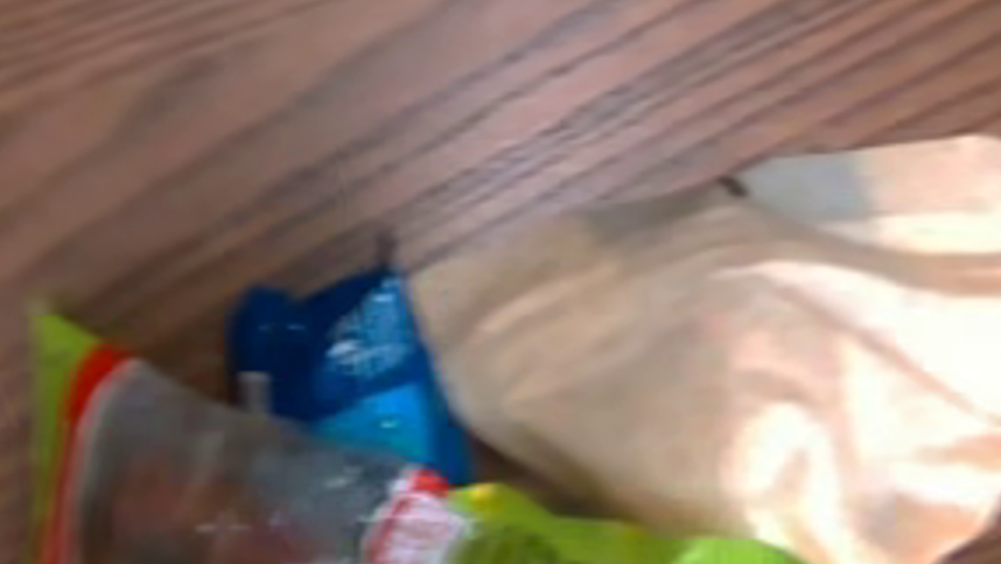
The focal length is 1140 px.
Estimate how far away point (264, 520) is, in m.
0.215
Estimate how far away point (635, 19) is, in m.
0.275
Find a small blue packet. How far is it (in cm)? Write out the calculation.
Location: (327, 348)
Edges: (249, 406), (431, 371)
Span in pixels = sqrt((431 - 249)**2 + (406 - 371)**2) = 185 px
True span ~ 3.9 cm
Depth = focal length * true span / span in pixels = 1140 * 3.9 / 185 = 24.0 cm
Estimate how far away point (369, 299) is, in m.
0.226
